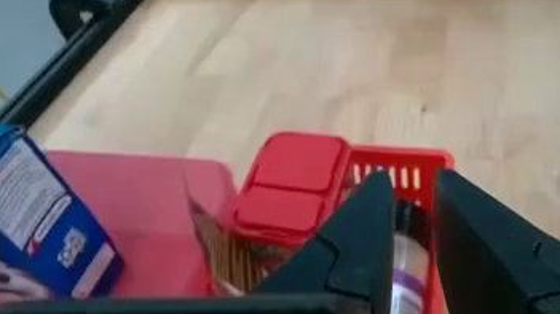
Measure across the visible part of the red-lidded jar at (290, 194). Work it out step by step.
True size ≈ 6.8 cm
Opposite edges: (260, 260), (318, 134)
Apparent size = √((318 − 260)² + (260 − 134)²) = 139 px
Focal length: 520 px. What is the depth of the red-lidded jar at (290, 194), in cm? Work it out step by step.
Distance = focal length × true size / apparent size = 520 × 6.8 / 139 = 25.4 cm
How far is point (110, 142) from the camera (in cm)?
41.5
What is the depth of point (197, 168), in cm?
28.6
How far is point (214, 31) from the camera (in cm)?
51.7
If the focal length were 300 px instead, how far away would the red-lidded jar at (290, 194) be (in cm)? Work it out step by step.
Distance = focal length × true size / apparent size = 300 × 6.8 / 139 = 14.7 cm
